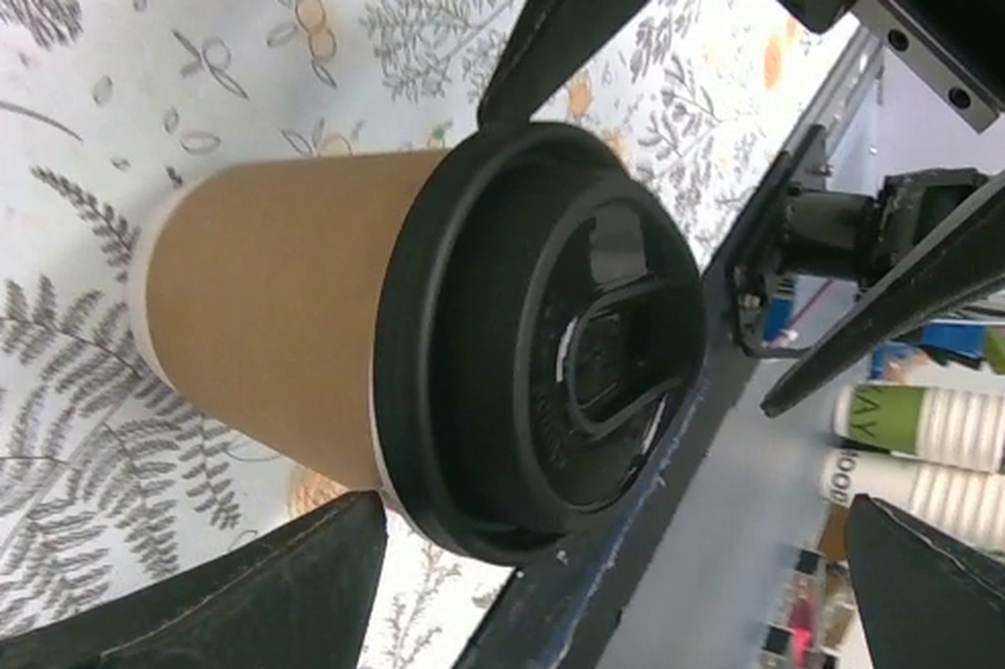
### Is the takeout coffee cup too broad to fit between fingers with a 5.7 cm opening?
yes

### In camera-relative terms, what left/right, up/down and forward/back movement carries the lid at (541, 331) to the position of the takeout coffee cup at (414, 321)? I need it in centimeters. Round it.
2 cm to the left; 0 cm up; 1 cm back

